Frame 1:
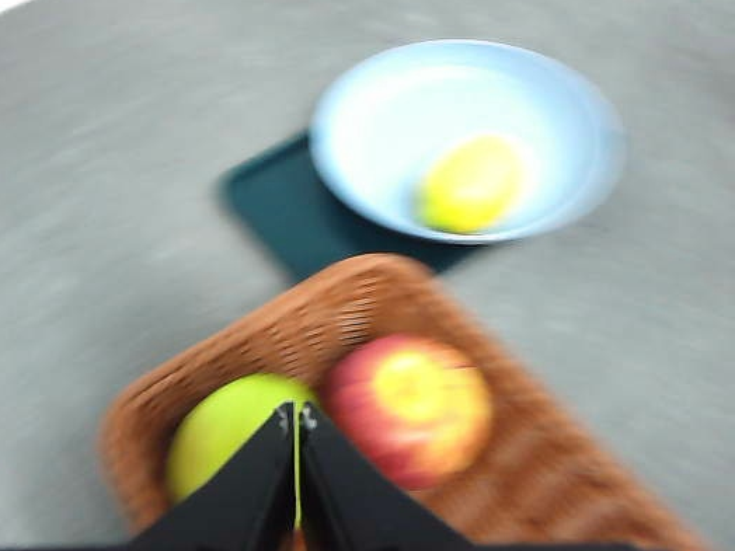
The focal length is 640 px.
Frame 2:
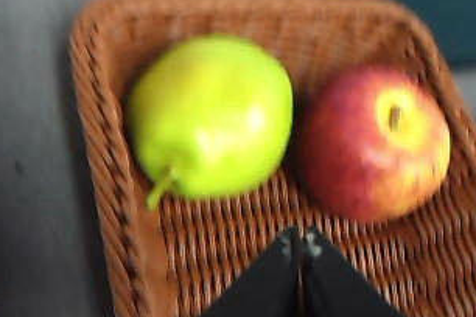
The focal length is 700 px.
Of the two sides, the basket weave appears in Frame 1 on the right.
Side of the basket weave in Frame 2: right.
